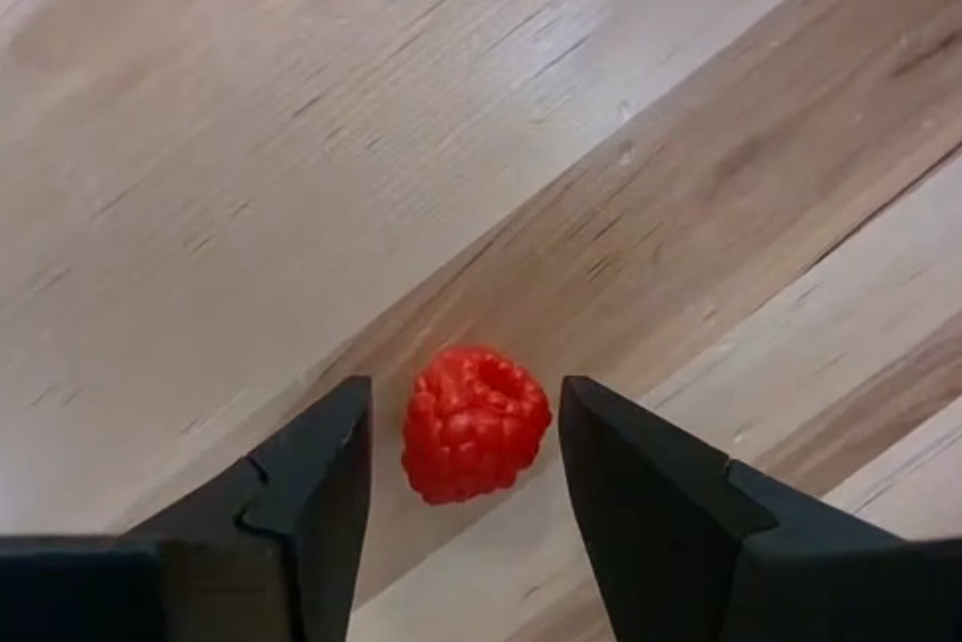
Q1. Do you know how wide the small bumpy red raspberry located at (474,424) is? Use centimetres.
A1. 2.5 cm.

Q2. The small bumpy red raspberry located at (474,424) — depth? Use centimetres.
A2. 10.4 cm.

